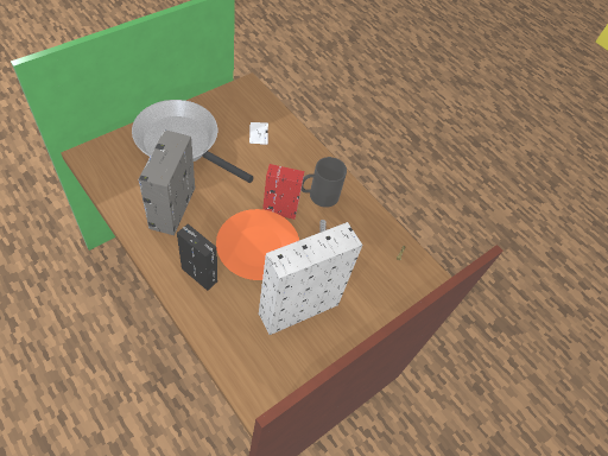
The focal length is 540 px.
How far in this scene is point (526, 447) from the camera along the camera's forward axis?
1.893 metres

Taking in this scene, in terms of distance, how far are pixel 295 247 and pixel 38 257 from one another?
4.645ft

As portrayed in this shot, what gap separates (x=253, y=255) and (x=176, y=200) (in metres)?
0.239

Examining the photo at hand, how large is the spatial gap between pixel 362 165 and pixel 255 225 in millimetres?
1202

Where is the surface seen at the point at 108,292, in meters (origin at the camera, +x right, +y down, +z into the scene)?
(-0.741, 0.245, 2.016)

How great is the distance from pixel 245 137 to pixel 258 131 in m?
0.046

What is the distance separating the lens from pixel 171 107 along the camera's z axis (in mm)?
1598

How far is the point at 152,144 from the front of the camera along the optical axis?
5.057ft

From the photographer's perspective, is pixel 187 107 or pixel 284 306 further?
pixel 187 107

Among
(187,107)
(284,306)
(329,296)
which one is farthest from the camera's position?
(187,107)

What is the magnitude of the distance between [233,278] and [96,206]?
16.53 inches

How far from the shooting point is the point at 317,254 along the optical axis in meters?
1.073

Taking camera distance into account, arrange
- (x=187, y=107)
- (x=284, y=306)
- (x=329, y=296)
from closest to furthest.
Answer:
(x=284, y=306)
(x=329, y=296)
(x=187, y=107)

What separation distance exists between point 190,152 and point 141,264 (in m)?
0.303

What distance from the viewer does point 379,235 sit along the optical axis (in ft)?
4.810

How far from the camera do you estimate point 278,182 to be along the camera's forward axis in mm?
1343

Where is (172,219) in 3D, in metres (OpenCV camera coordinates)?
(-0.327, -0.022, 1.332)

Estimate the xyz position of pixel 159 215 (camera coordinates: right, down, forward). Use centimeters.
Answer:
(-35.7, -3.1, 132.2)

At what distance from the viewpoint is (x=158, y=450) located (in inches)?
68.20

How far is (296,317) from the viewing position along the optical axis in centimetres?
125.8

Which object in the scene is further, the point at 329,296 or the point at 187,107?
the point at 187,107

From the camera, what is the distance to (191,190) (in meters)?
1.447
